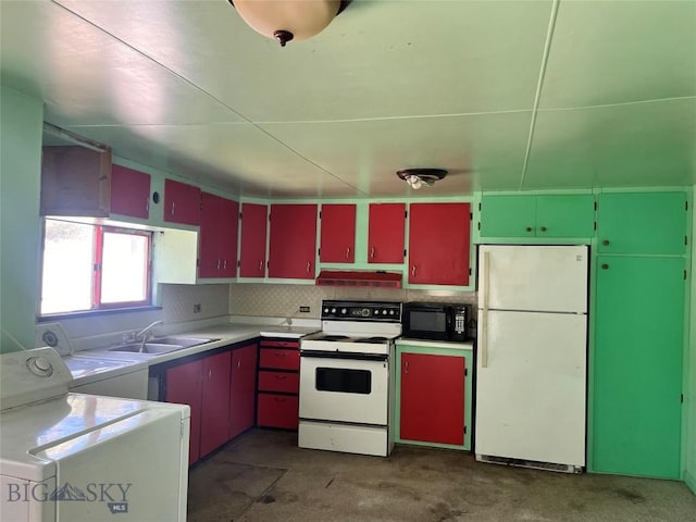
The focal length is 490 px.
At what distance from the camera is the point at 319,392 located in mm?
4012

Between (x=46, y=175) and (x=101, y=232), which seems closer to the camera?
(x=46, y=175)

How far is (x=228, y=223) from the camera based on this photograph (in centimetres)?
454

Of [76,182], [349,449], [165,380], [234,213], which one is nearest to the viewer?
[76,182]

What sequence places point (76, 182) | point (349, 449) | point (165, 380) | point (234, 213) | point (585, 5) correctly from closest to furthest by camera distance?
point (585, 5) → point (76, 182) → point (165, 380) → point (349, 449) → point (234, 213)

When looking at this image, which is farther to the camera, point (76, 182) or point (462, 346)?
point (462, 346)

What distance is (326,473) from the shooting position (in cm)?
354

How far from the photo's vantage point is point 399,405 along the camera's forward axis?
4125mm

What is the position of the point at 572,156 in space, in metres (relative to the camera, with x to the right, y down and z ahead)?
(1.28, -0.60, 2.79)

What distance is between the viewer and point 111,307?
11.6 feet

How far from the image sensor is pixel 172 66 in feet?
5.53

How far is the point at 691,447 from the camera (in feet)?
11.4

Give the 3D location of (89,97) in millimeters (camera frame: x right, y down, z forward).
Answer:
(-1085, -687, 2053)

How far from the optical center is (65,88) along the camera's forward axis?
1.96 meters

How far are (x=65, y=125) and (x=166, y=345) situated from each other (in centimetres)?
172

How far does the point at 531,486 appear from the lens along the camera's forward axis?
3402 mm

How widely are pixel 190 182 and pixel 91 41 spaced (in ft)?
7.86

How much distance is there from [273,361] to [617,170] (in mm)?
3084

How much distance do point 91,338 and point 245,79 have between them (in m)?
2.33

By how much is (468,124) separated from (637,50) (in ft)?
2.71

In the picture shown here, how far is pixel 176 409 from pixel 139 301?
2.23m

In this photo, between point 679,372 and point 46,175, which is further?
point 679,372

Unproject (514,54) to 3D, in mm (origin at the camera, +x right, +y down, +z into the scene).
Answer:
(518, -640, 1518)
